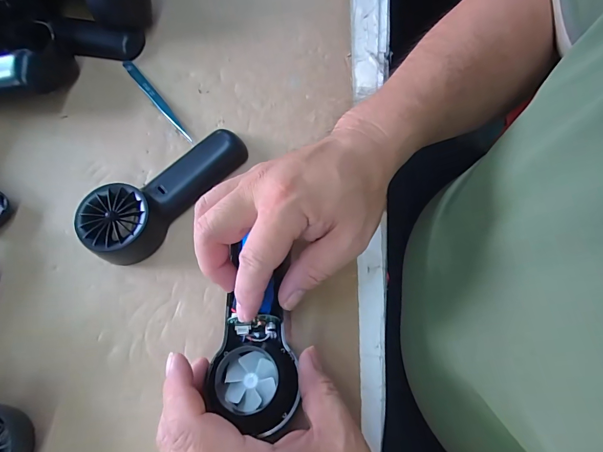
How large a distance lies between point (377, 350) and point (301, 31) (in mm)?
323

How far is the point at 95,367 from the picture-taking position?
0.859 feet

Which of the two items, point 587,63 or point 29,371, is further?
point 29,371

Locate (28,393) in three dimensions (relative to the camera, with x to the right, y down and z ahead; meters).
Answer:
(-0.197, 0.121, 0.256)

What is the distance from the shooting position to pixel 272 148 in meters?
0.325

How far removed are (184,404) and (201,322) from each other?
0.098m

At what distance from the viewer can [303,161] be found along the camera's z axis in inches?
8.54

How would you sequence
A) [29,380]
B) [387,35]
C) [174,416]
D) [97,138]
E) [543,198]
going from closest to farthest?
[174,416] < [543,198] < [29,380] < [97,138] < [387,35]

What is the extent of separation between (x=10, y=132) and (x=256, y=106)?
0.234 meters

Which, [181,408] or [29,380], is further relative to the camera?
[29,380]

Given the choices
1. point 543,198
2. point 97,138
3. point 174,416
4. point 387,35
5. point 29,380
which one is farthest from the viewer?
point 387,35

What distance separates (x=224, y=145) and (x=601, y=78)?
26.2 cm

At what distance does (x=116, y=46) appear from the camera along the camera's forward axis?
0.362 m

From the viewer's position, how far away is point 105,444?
0.245 m

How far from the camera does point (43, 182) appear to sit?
31.4 cm

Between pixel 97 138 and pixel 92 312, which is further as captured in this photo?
pixel 97 138

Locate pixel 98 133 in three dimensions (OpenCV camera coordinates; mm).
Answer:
(-191, -87, 332)

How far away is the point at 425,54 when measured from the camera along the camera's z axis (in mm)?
268

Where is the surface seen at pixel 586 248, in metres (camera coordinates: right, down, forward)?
(0.150, 0.012, 0.186)

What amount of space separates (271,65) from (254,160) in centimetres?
11.0

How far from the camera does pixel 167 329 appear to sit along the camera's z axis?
0.273m

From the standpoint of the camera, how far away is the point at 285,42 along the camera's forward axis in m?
0.368

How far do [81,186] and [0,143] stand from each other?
0.098 m
